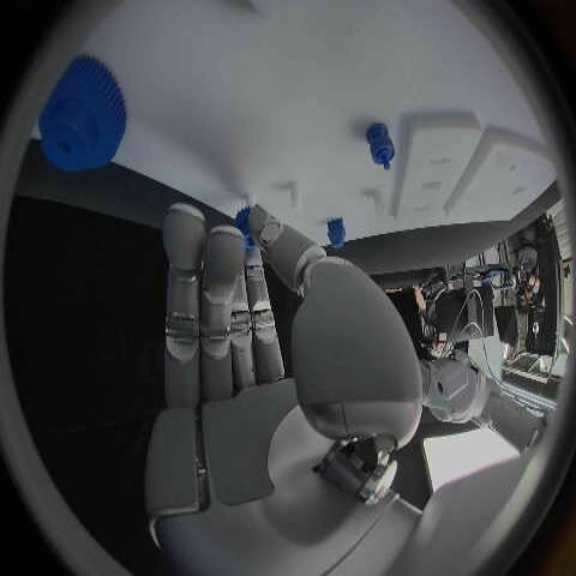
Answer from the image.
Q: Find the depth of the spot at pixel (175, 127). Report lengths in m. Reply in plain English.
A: The distance between the lens and the spot at pixel (175, 127) is 0.061 m.
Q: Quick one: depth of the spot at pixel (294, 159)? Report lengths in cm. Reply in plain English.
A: The spot at pixel (294, 159) has a depth from the camera of 9.6 cm.
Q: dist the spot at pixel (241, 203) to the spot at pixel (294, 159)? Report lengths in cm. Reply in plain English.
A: Between the spot at pixel (241, 203) and the spot at pixel (294, 159), the distance is 6.4 cm.
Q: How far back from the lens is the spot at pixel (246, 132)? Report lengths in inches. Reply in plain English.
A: Looking through the camera, the spot at pixel (246, 132) is about 2.9 in away.
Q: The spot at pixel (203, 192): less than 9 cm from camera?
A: no
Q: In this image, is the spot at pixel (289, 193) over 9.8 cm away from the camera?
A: yes
